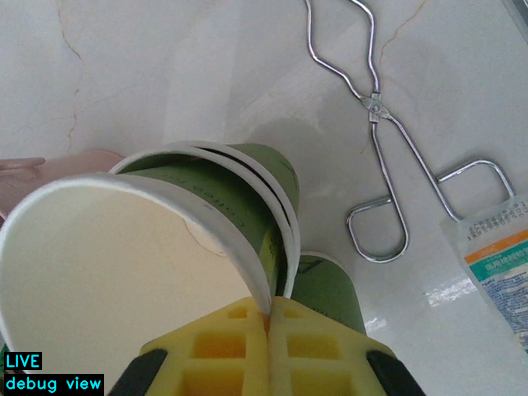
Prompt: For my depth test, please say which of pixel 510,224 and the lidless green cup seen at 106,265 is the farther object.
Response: pixel 510,224

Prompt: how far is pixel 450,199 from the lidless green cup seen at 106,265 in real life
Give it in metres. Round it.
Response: 0.21

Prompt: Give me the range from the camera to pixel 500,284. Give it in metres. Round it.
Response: 0.22

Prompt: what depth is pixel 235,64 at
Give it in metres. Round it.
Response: 0.22

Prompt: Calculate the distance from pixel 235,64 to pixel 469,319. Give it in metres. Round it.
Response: 0.25

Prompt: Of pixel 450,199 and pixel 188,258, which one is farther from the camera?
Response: pixel 450,199

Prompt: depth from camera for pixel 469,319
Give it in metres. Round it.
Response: 0.23

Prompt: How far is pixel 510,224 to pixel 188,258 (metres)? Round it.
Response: 0.20

